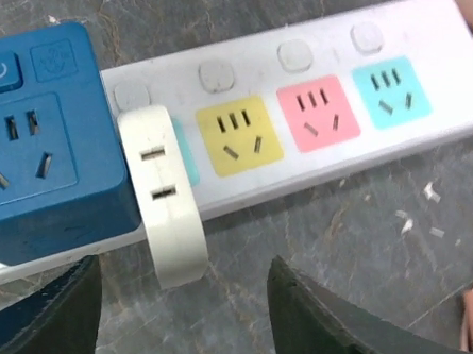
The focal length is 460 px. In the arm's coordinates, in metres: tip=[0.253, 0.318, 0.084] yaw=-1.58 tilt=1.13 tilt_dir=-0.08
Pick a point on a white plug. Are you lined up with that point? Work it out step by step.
White plug: at (167, 205)
Going straight down, the gripper lands at: (184, 263)
Error right in the image ~ -0.007 m
Error up in the image ~ 0.015 m
Image right, in the arm's axes = (cos(yaw), sin(yaw)) = (cos(-1.58), sin(-1.58)) = (-0.009, -1.000)
Image up, in the arm's axes = (-sin(yaw), cos(yaw)) = (1.000, -0.009)
Move = error right * image right + error up * image up = -0.007 * (-0.009, -1.000) + 0.015 * (1.000, -0.009) = (0.015, 0.007) m
Target = tip + move = (0.253, 0.318) + (0.015, 0.007) = (0.268, 0.325) m
Distance to move = sqrt(0.015**2 + 0.007**2) = 0.017 m
Lined up (within 0.02 m)? 0.017 < 0.02, so yes
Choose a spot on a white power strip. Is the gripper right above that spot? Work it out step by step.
White power strip: at (305, 101)
Going straight down, the gripper lands at: (184, 263)
Error right in the image ~ 0.065 m
Error up in the image ~ 0.086 m
Image right, in the arm's axes = (cos(yaw), sin(yaw)) = (cos(-1.58), sin(-1.58)) = (-0.009, -1.000)
Image up, in the arm's axes = (-sin(yaw), cos(yaw)) = (1.000, -0.009)
Move = error right * image right + error up * image up = 0.065 * (-0.009, -1.000) + 0.086 * (1.000, -0.009) = (0.085, -0.066) m
Target = tip + move = (0.253, 0.318) + (0.085, -0.066) = (0.338, 0.252) m
Distance to move = sqrt(0.085**2 + (-0.066)**2) = 0.108 m
Lined up (within 0.02 m)? 0.108 >= 0.02, so no
